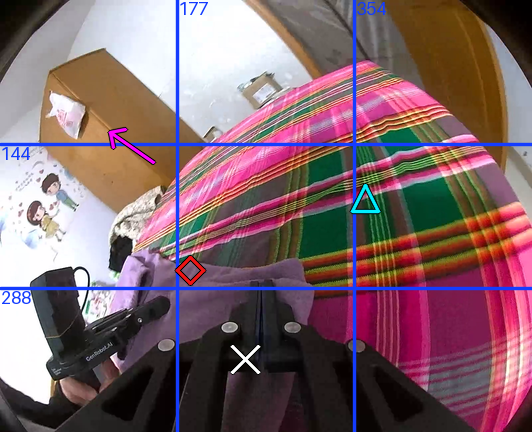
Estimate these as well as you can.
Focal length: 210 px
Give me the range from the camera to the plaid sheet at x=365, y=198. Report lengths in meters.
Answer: approximately 0.131 metres
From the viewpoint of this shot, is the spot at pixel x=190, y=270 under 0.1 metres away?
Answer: no
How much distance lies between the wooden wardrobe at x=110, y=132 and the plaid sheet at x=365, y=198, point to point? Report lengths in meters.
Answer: approximately 1.319 metres
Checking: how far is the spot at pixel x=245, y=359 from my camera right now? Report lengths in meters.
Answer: approximately 0.067 metres
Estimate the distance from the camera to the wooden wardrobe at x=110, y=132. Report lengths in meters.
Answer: approximately 0.828 metres
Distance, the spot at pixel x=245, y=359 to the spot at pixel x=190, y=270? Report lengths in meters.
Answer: approximately 0.153 metres
